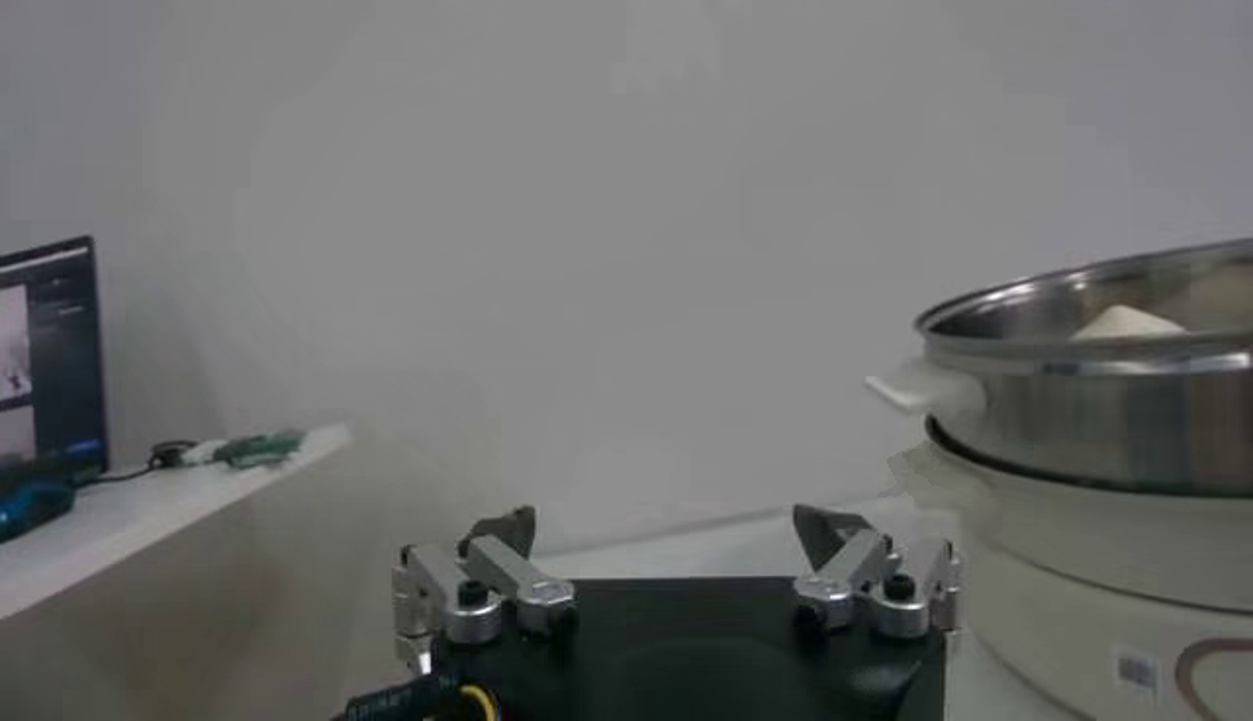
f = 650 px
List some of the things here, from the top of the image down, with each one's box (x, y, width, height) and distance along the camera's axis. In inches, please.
1. stainless steel steamer basket: [867, 239, 386, 259], 12.9 in
2. white electric steamer pot: [867, 241, 386, 478], 11.7 in
3. black computer mouse: [0, 480, 76, 61], 18.1 in

